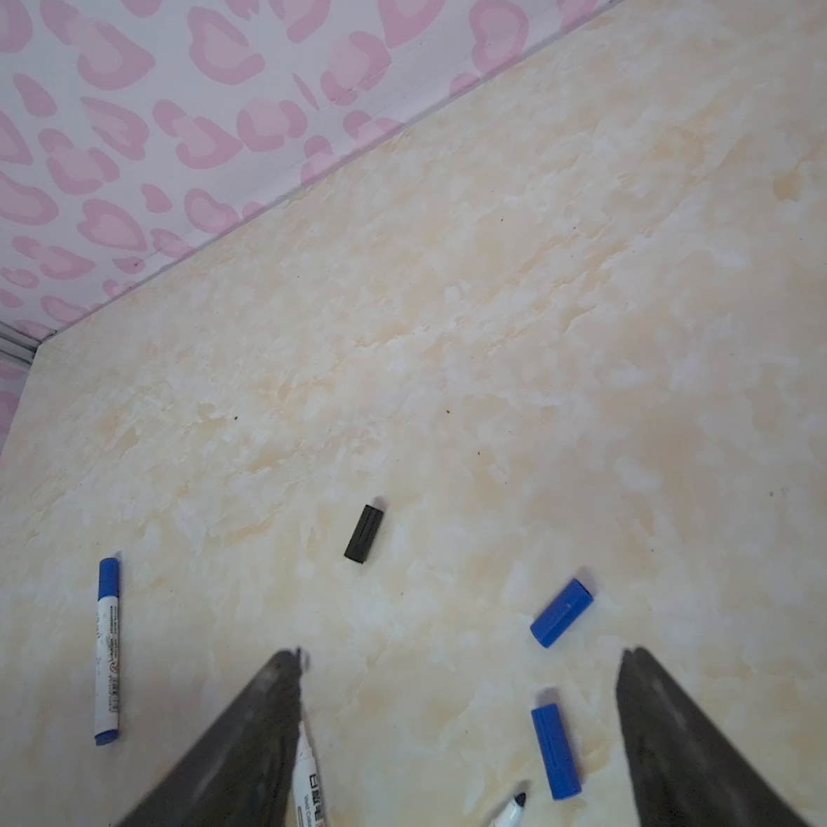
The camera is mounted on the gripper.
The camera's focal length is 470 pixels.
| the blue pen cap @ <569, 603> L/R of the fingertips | right |
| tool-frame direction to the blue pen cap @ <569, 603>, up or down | down |
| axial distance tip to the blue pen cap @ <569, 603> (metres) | 0.109 |
